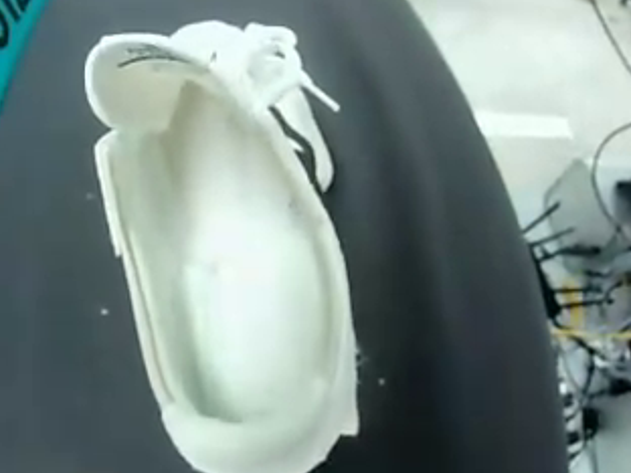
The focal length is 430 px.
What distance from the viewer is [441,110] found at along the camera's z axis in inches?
12.04

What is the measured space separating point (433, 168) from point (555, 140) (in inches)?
51.89

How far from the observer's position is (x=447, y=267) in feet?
0.81

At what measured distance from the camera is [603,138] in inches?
53.32

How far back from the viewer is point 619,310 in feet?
2.89

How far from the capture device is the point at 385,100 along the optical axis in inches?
12.09

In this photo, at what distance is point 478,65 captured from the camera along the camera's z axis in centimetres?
145.6

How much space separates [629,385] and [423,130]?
35.28 inches

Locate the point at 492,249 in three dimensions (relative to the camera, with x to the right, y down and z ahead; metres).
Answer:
(0.112, 0.004, 0.256)

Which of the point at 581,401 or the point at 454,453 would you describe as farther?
the point at 581,401

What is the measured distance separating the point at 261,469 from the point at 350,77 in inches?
11.25

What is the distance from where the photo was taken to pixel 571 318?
2.917ft

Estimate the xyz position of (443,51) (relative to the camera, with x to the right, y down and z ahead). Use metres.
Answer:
(0.489, -0.724, 1.478)

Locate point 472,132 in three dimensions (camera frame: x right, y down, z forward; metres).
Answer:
(0.115, -0.081, 0.298)

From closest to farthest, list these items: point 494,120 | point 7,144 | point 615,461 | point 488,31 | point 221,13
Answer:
point 7,144 < point 221,13 < point 615,461 < point 494,120 < point 488,31

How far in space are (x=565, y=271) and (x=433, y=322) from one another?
907 mm

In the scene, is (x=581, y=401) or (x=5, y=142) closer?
(x=5, y=142)

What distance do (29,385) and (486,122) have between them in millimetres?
1418

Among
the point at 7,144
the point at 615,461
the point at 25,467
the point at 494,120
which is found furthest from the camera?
the point at 494,120

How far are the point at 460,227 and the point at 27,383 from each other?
0.29 m

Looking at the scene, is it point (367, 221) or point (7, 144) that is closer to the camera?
point (367, 221)

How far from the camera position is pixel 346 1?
0.37 metres

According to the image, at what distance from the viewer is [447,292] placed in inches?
9.52
